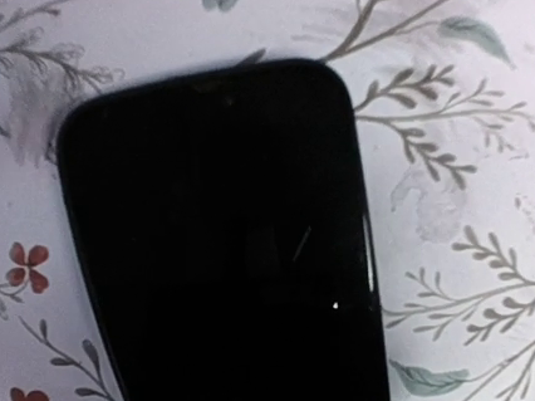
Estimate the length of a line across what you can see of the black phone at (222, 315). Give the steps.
Physical size ≈ 7.2 cm
Edges: (104, 336), (377, 288)
Size in the image = √((377 - 104)² + (336 - 288)²) = 277 px
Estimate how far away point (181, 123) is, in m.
0.093
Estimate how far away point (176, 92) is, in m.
0.091
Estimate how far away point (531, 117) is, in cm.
11.5
